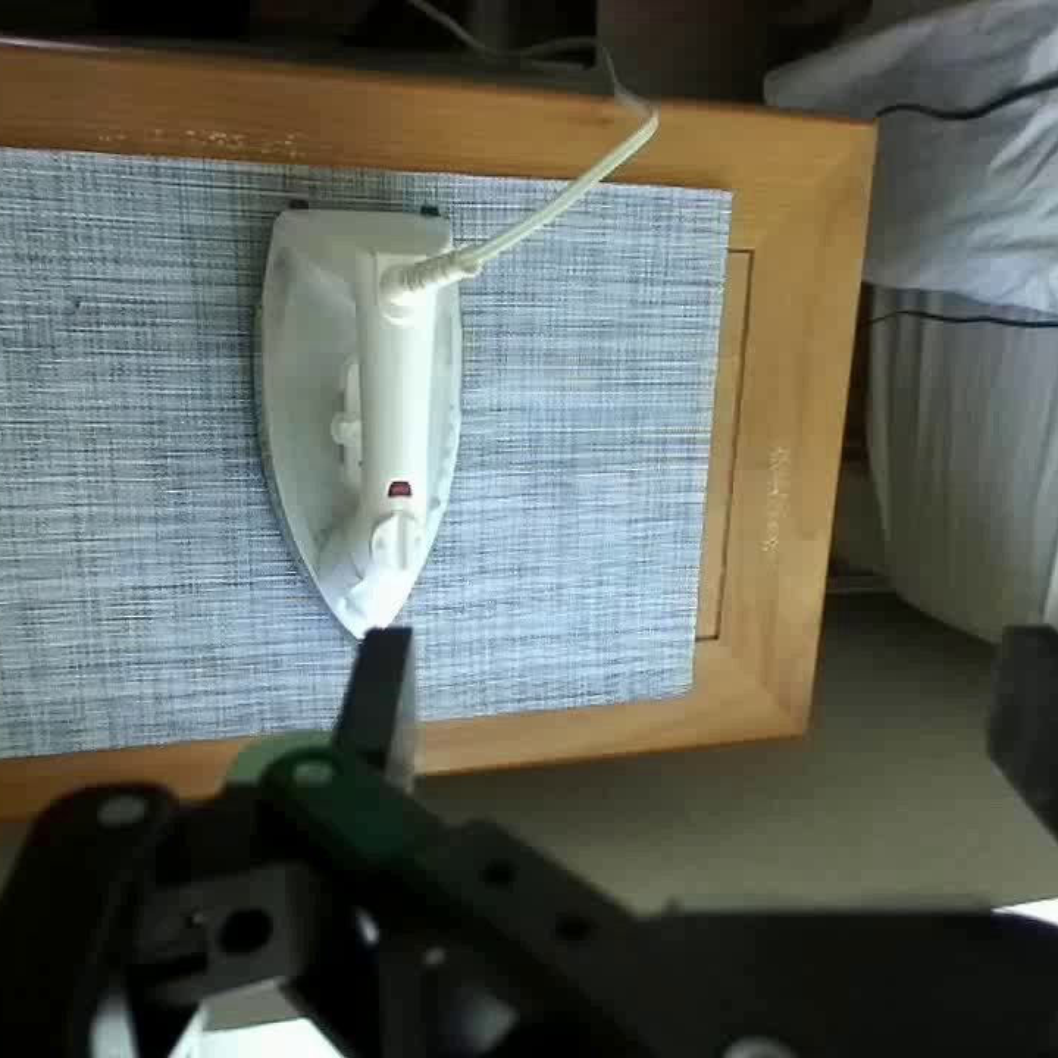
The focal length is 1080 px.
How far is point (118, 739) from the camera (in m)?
0.631
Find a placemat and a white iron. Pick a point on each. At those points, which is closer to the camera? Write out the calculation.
Placemat: at (153, 634), depth ~ 62.2 cm
White iron: at (362, 340), depth ~ 50.9 cm
Comparison: 50.9 < 62.2
Answer: white iron
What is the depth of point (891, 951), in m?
0.092
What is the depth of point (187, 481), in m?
0.606
